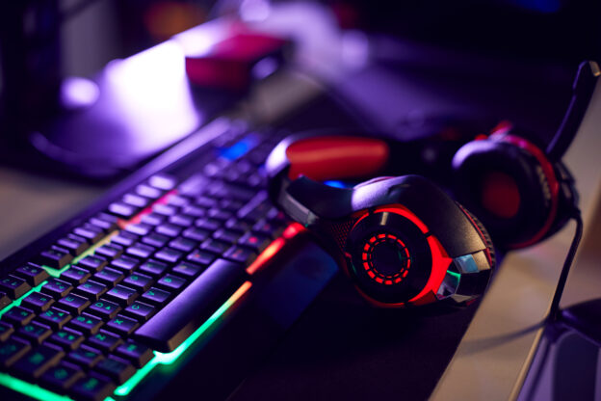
What is the distance between the camera and the red ring accent at column 548, row 176? Use cm. Digits only.
65.3

From this vantage point, how far off is the headset ear cushion at column 503, row 189? Use cm. Digits only.
68.3

I want to know how far the red object in background is from the camera. Use cm. Digits only.
98.4

Which of the black cable and the surface at column 54, row 33 is at the front, depth-wise?
black cable

